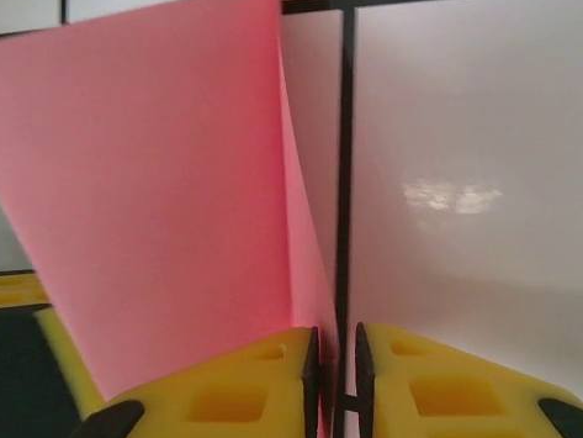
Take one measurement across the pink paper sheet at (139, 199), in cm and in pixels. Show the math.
Real size ≈ 6.1 cm
Opposite edges: (15, 228), (297, 163)
Size in pixels = √((297 − 15)² + (228 − 163)²) = 289 px
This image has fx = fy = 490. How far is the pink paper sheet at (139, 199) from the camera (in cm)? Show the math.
Distance = focal length × real size ÷ size in pixels = 490 × 6.1 ÷ 289 = 10.3 cm
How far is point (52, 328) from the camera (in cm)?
10.2
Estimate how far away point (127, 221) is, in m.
0.108
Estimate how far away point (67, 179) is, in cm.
10.2
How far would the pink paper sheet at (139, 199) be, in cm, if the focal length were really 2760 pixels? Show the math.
Distance = focal length × real size ÷ size in pixels = 2760 × 6.1 ÷ 289 = 58.3 cm
